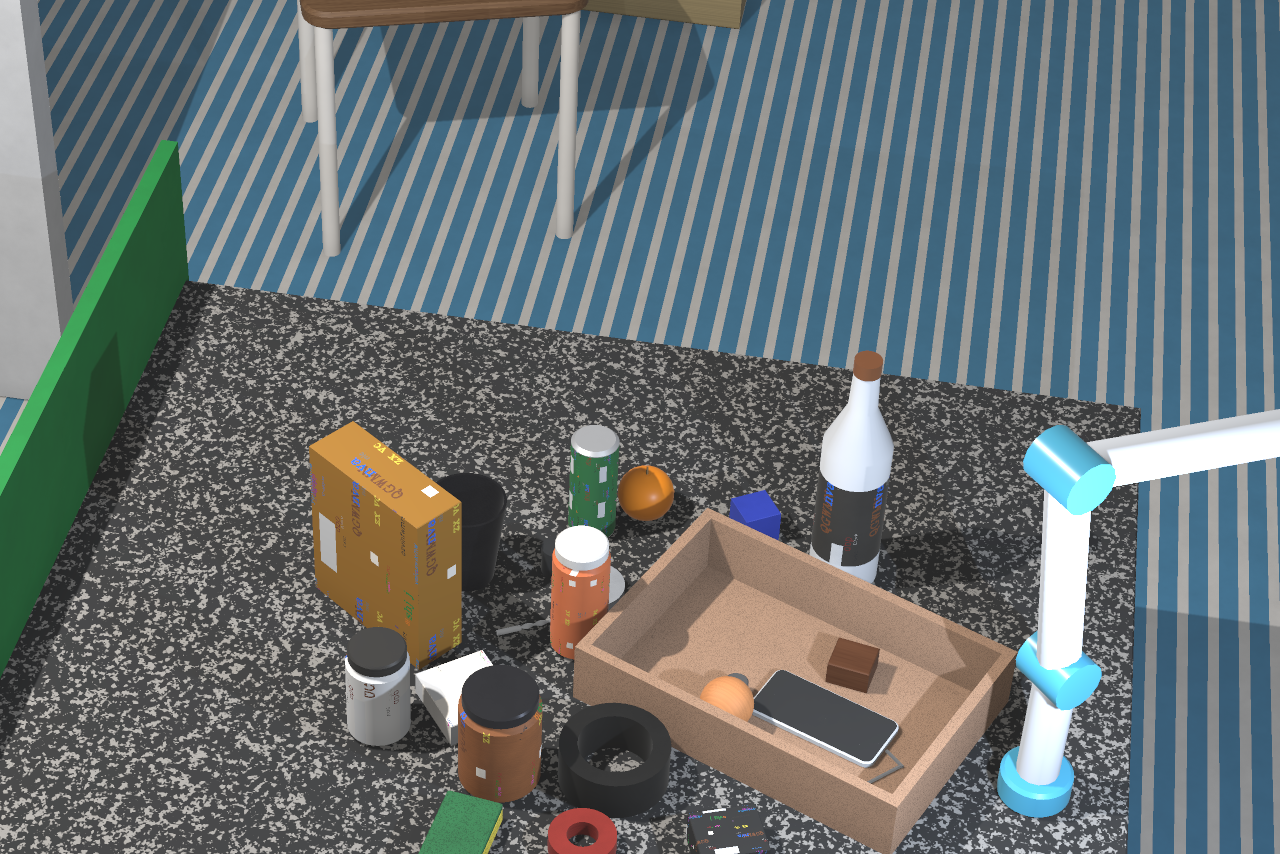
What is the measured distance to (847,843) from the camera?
274.7cm

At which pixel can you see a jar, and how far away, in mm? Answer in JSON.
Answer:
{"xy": [378, 686], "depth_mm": 2754}

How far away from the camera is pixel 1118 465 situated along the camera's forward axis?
97.89 inches

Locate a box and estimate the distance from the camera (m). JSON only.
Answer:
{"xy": [386, 542], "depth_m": 2.827}

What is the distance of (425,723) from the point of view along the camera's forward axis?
112.00 inches

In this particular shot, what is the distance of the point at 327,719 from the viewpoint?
2843 millimetres

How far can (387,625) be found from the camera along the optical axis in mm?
2908

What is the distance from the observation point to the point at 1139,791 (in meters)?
3.626

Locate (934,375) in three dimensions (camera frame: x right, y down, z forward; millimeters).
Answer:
(457, -80, 4259)

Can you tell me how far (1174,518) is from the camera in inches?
158.81

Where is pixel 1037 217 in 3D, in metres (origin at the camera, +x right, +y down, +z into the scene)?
(0.664, -0.350, 4.584)

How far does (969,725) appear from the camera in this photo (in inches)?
110.38

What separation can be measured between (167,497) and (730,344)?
139.8cm

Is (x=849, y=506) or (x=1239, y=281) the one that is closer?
(x=849, y=506)

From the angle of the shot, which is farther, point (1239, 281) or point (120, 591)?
point (1239, 281)

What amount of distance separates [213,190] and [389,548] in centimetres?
184.5

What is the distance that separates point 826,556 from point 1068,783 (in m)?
0.385

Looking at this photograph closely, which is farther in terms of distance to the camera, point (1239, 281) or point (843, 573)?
point (1239, 281)

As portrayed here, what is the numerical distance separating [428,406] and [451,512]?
0.446m
